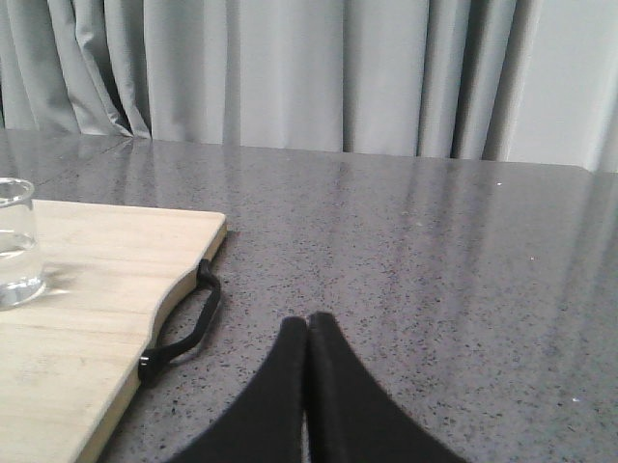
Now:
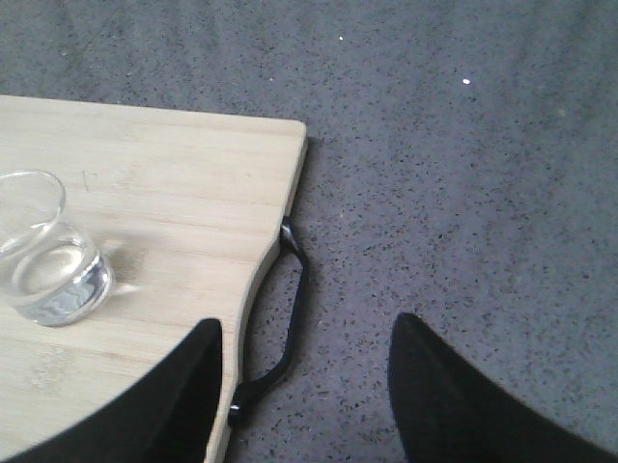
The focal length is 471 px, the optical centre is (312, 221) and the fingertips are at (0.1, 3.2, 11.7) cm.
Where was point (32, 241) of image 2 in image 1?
out of view
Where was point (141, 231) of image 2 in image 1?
[78, 263]
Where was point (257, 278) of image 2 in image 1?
[175, 290]
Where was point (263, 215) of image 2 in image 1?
[184, 255]
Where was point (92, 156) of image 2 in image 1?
[41, 225]
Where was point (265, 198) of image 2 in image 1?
[187, 247]
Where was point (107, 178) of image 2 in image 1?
[53, 236]
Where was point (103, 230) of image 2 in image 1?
[45, 262]
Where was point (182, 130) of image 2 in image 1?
[123, 214]
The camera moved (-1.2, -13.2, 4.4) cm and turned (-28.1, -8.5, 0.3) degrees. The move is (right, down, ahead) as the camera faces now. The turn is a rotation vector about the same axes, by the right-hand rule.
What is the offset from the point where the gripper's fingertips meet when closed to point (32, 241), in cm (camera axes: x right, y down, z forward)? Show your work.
Match in image 1: out of view, so can't triangulate
Depth ≈ 21.5 cm
Right of the camera ≈ -12.6 cm
Down from the camera ≈ 0.9 cm
Offset = (right, down, depth) − fingertips = (-12.6, 0.9, 21.5) − (0.1, 3.2, 11.7) = (-12.7, -2.3, 9.8) cm
Is that point where the fingertips would close? no
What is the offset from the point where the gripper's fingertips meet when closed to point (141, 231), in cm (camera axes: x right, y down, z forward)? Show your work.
Match in image 1: (78, 263)
Lens distortion: small
With the camera's turn undone = (78, 263) rotated by (28.1, 8.5, -0.3) degrees = (146, 27)
Disparity in y = 27 − 231 = -204 px
Pixels from centre = 27 − 221 = -194 px
Depth = (focal length × move down − pixels from centre × move ahead) / disparity = (471 × (-13.2) − (-194) × 4.4) / (-204) = (-6217.2 − (-853.6)) / (-204) = -5363.6 / (-204) = 26.3 cm
Right of the camera = (x − centre x) × depth / focal length = (141 − 312) × 26.3 / 471 = -9.5 cm
Down from the camera = (y − centre y) × depth / focal length = (231 − 221) × 26.3 / 471 = 0.6 cm
Offset = (right, down, depth) − fingertips = (-9.5, 0.6, 26.3) − (0.1, 3.2, 11.7) = (-9.6, -2.6, 14.6) cm
Is that point where the fingertips would close? no
